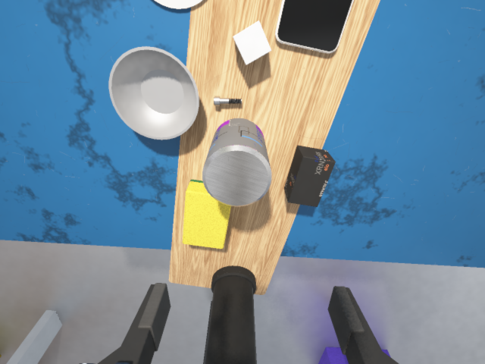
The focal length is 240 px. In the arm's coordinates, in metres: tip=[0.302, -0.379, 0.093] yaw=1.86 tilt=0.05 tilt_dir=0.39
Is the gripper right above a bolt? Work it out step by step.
Bolt: pixel (225, 101)
Where the gripper would land: (247, 183)
Gap right in the picture ≈ -0.028 m
Gap up in the picture ≈ 0.064 m
Picture right, in the arm's axes = (cos(yaw), sin(yaw)) = (cos(1.86), sin(1.86)) = (-0.285, 0.958)
Picture up, in the arm's axes = (-sin(yaw), cos(yaw)) = (-0.958, -0.285)
Move = gap right × picture right + gap up × picture up = -0.028 × (-0.285, 0.958) + 0.064 × (-0.958, -0.285) = (-0.053, -0.045) m
Goal = tip + move = (0.302, -0.379) + (-0.053, -0.045) = (0.249, -0.424) m
Length of the move = √((-0.053)² + (-0.045)²) = 0.070 m
Lined up (within 0.02 m)? 0.070 ≥ 0.02, so no
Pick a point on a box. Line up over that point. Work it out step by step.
Box: pixel (308, 176)
Where the gripper would land: (247, 183)
Gap right in the picture ≈ 0.085 m
Gap up in the picture ≈ -0.026 m (measured parallel to the ground, though from here the point appears above the landing spot)
Picture right, in the arm's axes = (cos(yaw), sin(yaw)) = (cos(1.86), sin(1.86)) = (-0.285, 0.958)
Picture up, in the arm's axes = (-sin(yaw), cos(yaw)) = (-0.958, -0.285)
Move = gap right × picture right + gap up × picture up = 0.085 × (-0.285, 0.958) + (-0.026) × (-0.958, -0.285) = (0.001, 0.089) m
Goal = tip + move = (0.302, -0.379) + (0.001, 0.089) = (0.303, -0.290) m
Length of the move = √(0.001² + 0.089²) = 0.089 m
Already lined up (within 0.02 m)? 0.089 ≥ 0.02, so no
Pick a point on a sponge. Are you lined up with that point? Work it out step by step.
Sponge: pixel (204, 218)
Where the gripper would land: (247, 183)
Gap right in the picture ≈ -0.062 m
Gap up in the picture ≈ -0.105 m
Picture right, in the arm's axes = (cos(yaw), sin(yaw)) = (cos(1.86), sin(1.86)) = (-0.285, 0.958)
Picture up, in the arm's axes = (-sin(yaw), cos(yaw)) = (-0.958, -0.285)
Move = gap right × picture right + gap up × picture up = -0.062 × (-0.285, 0.958) + (-0.105) × (-0.958, -0.285) = (0.118, -0.029) m
Goal = tip + move = (0.302, -0.379) + (0.118, -0.029) = (0.420, -0.408) m
Length of the move = √(0.118² + (-0.029)²) = 0.122 m
Lined up (within 0.02 m)? 0.122 ≥ 0.02, so no
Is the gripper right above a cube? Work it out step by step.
Cube: pixel (251, 43)
Where the gripper would land: (247, 183)
Gap right in the picture ≈ 0.003 m
Gap up in the picture ≈ 0.129 m
Picture right, in the arm's axes = (cos(yaw), sin(yaw)) = (cos(1.86), sin(1.86)) = (-0.285, 0.958)
Picture up, in the arm's axes = (-sin(yaw), cos(yaw)) = (-0.958, -0.285)
Move = gap right × picture right + gap up × picture up = 0.003 × (-0.285, 0.958) + 0.129 × (-0.958, -0.285) = (-0.124, -0.034) m
Goal = tip + move = (0.302, -0.379) + (-0.124, -0.034) = (0.178, -0.413) m
Length of the move = √((-0.124)² + (-0.034)²) = 0.129 m
Lined up (within 0.02 m)? 0.129 ≥ 0.02, so no
